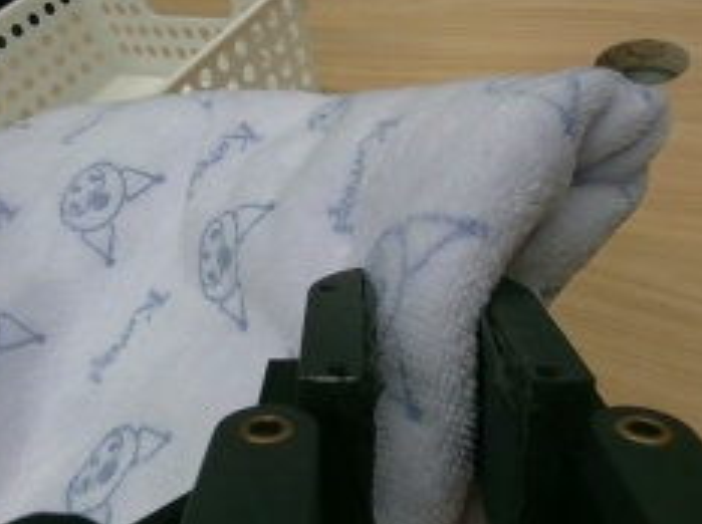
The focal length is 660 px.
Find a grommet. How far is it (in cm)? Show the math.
Pixel: (643, 61)
Endpoints: (595, 61), (688, 61)
Size in the image = 688 − 595 = 93 px
Actual size ≈ 4.9 cm
Depth = focal length × actual size ÷ size in the image = 660 × 4.9 ÷ 93 = 34.8 cm
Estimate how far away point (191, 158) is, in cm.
17.2
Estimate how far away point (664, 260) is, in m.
0.269
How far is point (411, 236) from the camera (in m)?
0.092
